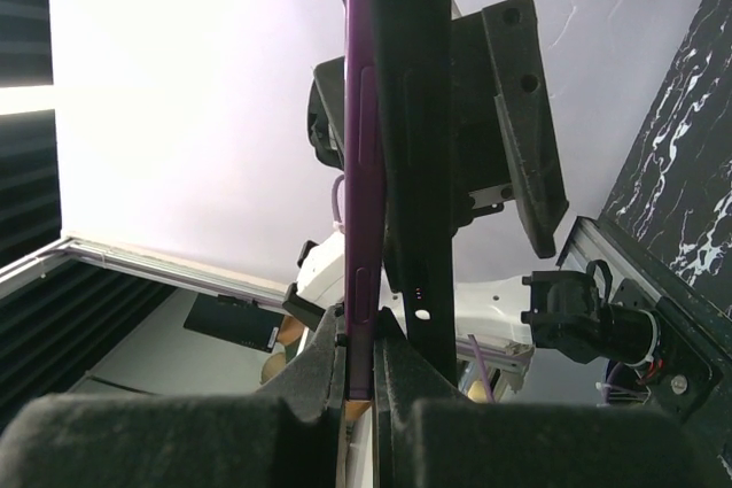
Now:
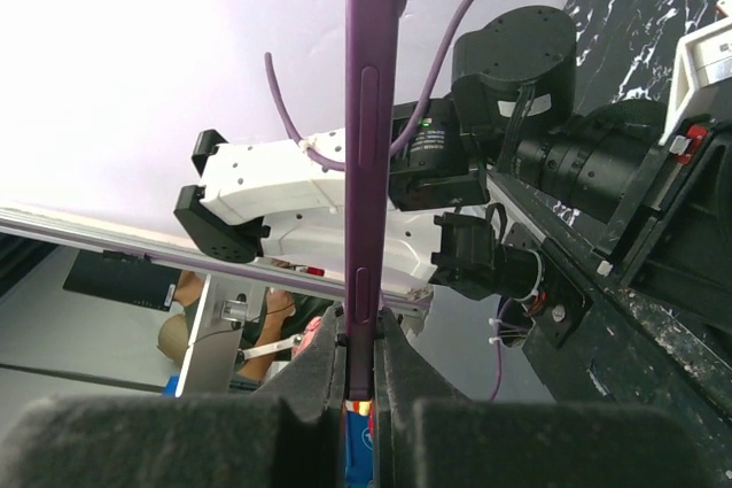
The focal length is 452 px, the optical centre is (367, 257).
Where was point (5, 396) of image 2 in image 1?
hidden
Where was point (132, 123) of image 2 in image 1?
[248, 182]
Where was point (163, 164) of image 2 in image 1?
[272, 218]
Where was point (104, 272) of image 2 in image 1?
[218, 314]
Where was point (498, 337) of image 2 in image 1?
[607, 403]
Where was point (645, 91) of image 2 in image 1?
out of view
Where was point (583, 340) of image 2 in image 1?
[711, 416]
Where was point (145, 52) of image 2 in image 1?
[261, 120]
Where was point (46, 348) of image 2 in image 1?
[166, 378]
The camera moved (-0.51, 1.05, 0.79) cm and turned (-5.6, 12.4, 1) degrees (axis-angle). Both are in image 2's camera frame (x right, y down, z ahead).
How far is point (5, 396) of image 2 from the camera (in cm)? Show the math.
In image 1: hidden, so can't triangulate
Estimated depth ≈ 276.0 cm
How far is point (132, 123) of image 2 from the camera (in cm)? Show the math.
In image 1: (248, 182)
Lens distortion: small
Corrected for the turn = (248, 182) rotated by (5.6, -12.4, -1) degrees = (129, 130)
Disparity in y = 130 - 123 = 7 px, too small to triangulate
Estimated depth ≈ 71.4 cm
